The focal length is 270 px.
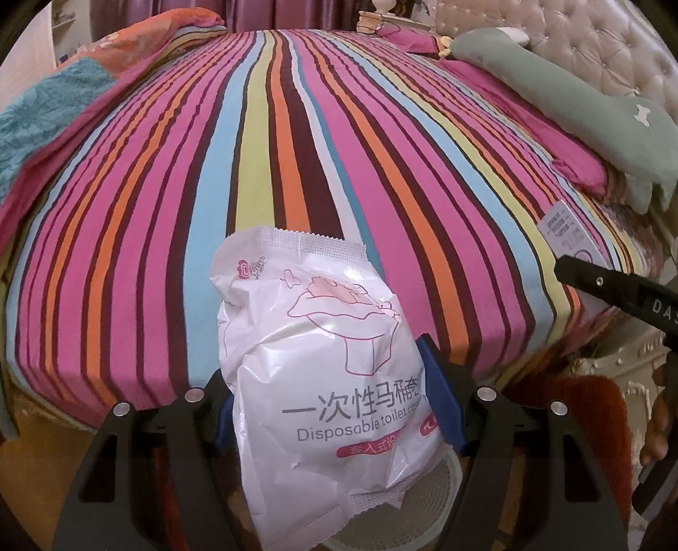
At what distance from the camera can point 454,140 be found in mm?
307

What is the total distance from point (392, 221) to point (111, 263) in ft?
0.757

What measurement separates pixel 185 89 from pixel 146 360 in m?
0.474

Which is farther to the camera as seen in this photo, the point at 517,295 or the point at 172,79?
the point at 172,79

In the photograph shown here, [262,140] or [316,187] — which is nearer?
[316,187]

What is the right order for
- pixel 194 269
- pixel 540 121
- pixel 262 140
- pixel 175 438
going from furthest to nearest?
pixel 540 121 → pixel 262 140 → pixel 194 269 → pixel 175 438

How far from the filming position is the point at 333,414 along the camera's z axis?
0.072 metres

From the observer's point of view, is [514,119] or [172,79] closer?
[172,79]

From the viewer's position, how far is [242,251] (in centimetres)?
10.5

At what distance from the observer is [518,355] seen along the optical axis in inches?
7.70

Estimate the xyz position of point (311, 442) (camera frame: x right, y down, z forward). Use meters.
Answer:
(-0.008, 0.049, 0.068)

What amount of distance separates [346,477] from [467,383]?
52 mm

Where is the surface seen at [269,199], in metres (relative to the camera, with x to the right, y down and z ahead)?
(-0.055, -0.061, 0.203)

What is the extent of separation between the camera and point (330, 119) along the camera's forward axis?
28.8 cm

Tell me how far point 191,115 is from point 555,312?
1.603 feet

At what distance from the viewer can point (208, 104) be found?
0.301m

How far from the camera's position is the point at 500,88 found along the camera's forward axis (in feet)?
1.552

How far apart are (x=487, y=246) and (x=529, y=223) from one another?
0.090 meters

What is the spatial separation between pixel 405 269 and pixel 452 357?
0.071m

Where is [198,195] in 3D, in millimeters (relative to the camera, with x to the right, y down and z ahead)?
(-119, -69, 200)

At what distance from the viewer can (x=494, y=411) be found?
0.063 m

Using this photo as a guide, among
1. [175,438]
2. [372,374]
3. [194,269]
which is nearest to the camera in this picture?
[175,438]

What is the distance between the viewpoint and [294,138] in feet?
0.840
